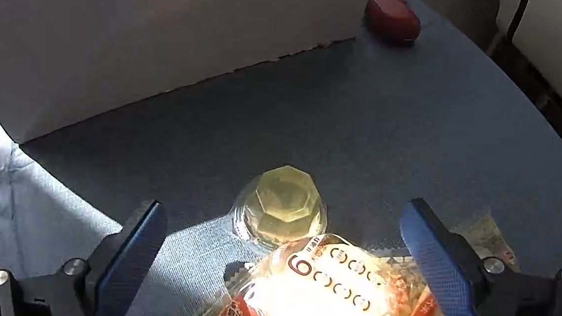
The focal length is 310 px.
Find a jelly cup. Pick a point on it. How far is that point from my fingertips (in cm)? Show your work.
Where the fingertips would meet: pixel (285, 195), depth ≈ 13.1 cm
Jelly cup: pixel (282, 208), depth ≈ 12.2 cm
Forward = object depth − fingertip depth = 12.2 − 13.1 = -0.9 cm
Right of the fingertips ≈ -0.1 cm
Down from the fingertips ≈ 0.3 cm
Total distance = √(forward² + right² + down²) = √((-0.9)² + (-0.1)² + 0.3²) = 1.0 cm
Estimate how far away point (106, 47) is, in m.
0.14
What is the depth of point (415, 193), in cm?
16.5
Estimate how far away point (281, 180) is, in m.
0.13
